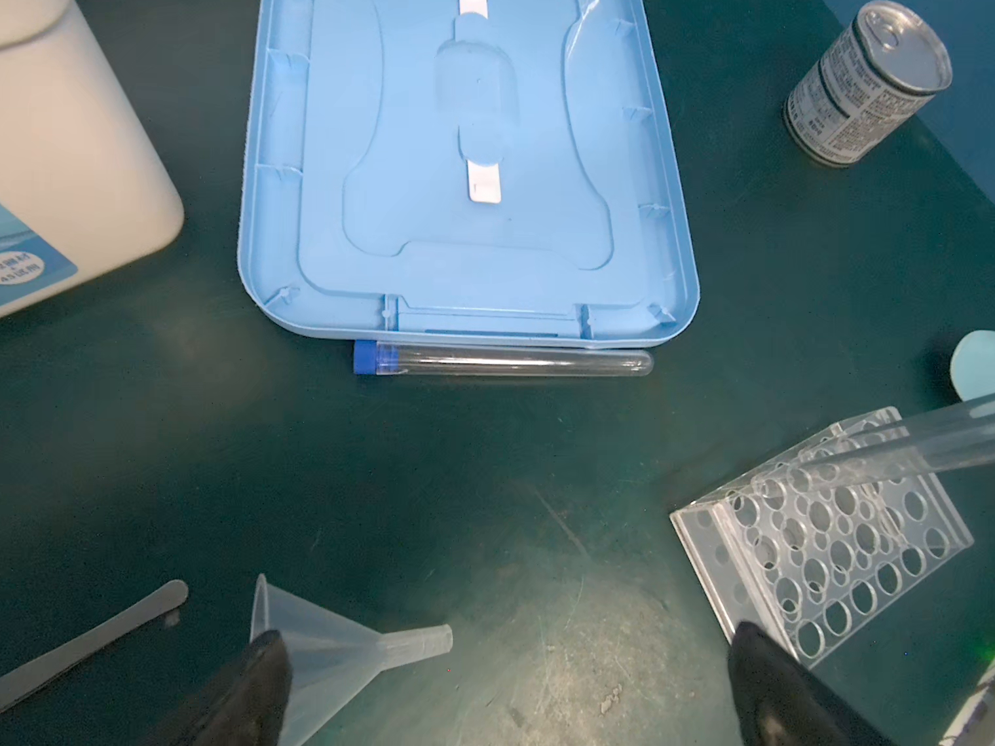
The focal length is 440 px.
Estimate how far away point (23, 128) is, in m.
0.13
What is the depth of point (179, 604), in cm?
17.7
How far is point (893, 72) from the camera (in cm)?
28.0
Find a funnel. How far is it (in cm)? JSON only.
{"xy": [337, 652], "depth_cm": 18.1}
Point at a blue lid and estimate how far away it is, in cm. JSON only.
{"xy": [463, 198], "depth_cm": 25.2}
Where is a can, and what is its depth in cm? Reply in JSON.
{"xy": [882, 70], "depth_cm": 28.0}
